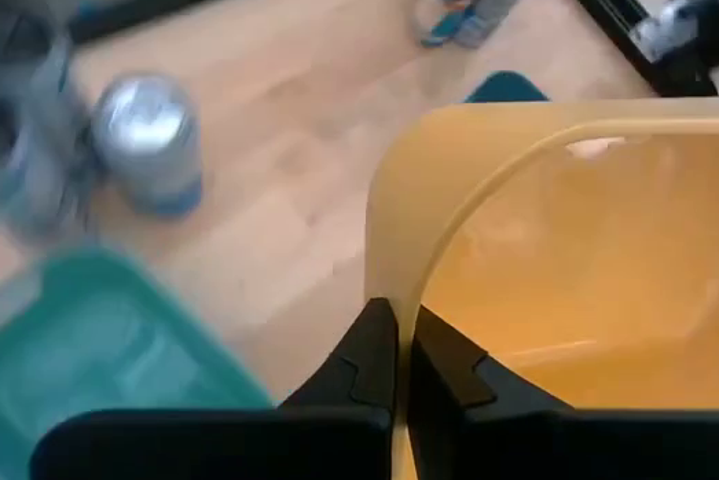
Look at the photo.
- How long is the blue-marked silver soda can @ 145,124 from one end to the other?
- ~9.8 cm
